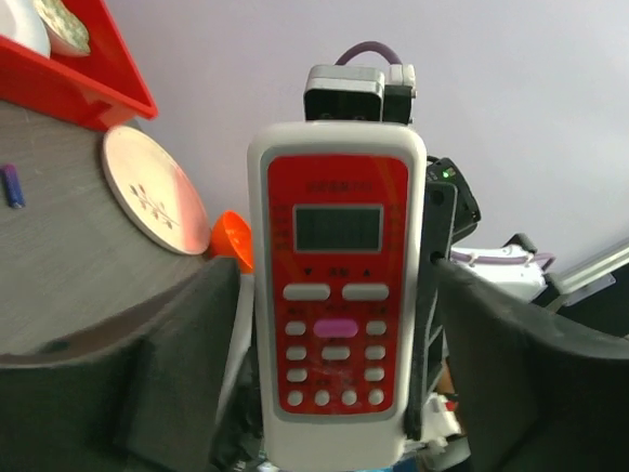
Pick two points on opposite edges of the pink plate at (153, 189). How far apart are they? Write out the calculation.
Actual size ≈ 20.5 cm
Opposite edges: (110, 130), (198, 254)
Size in the image = sqrt((198 - 110)^2 + (254 - 130)^2) = 152 px
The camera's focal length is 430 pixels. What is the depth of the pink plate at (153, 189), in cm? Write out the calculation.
Distance from the camera = focal length * actual size / size in the image = 430 * 20.5 / 152 = 58.0 cm
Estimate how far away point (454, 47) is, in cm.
70.9
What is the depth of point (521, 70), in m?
0.722
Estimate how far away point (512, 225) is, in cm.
79.1
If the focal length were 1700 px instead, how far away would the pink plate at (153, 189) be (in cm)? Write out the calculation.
Distance from the camera = focal length * actual size / size in the image = 1700 * 20.5 / 152 = 229.3 cm
